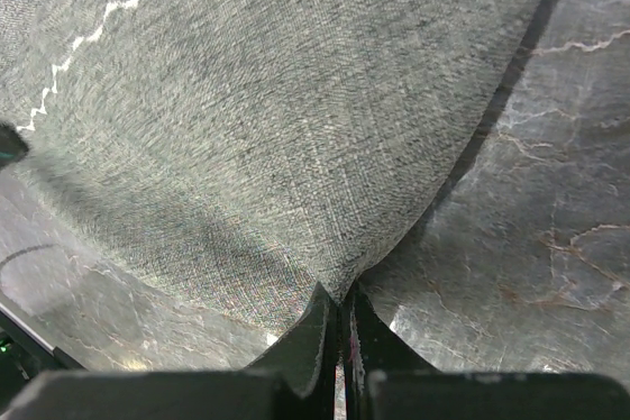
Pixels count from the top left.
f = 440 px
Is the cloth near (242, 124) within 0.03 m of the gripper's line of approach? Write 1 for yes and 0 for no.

0

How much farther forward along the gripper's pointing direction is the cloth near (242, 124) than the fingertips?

0.035 m

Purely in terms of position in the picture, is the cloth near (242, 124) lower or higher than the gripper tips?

higher

